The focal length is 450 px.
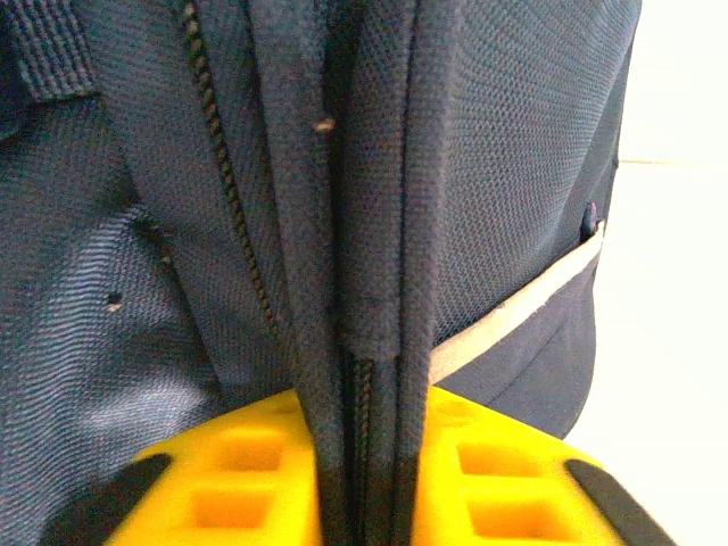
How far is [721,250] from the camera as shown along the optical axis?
601 mm

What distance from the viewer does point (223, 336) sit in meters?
0.09

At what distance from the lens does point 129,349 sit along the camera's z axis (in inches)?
3.47

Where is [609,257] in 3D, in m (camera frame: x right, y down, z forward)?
(0.371, -0.020, 0.664)

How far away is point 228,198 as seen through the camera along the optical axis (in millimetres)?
68

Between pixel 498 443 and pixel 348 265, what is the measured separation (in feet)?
0.12

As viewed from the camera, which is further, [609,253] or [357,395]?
[609,253]

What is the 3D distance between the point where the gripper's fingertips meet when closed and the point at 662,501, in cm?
62.8

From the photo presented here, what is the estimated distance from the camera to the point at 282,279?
6.7 centimetres

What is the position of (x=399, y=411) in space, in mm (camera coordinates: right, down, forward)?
(6, 22, 68)

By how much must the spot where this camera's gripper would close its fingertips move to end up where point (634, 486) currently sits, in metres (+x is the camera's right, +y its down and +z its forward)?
(0.342, 0.242, 0.461)

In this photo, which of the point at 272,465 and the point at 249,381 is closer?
the point at 272,465

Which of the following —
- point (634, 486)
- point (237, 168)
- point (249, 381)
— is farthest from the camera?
point (634, 486)

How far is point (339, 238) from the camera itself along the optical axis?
0.06 metres

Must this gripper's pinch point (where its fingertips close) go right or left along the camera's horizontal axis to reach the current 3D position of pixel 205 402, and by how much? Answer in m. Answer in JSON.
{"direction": "left", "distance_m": 0.037}

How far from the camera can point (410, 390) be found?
0.07 metres

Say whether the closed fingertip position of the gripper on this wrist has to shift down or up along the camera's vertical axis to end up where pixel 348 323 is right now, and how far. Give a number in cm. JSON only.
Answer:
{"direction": "up", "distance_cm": 2.2}

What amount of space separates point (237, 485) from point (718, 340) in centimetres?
70.1

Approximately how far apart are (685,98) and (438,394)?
25.03 inches

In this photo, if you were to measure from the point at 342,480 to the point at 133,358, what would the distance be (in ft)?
0.16

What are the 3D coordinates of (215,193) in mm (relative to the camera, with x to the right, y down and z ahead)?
(-23, -12, 69)

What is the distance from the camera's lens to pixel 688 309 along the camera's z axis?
1.952 feet

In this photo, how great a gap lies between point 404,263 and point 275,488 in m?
0.03

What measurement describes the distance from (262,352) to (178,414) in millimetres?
28

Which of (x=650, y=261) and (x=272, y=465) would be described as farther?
(x=650, y=261)

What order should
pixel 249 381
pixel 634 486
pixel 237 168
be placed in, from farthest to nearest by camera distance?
pixel 634 486 → pixel 249 381 → pixel 237 168

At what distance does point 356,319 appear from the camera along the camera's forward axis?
64 mm
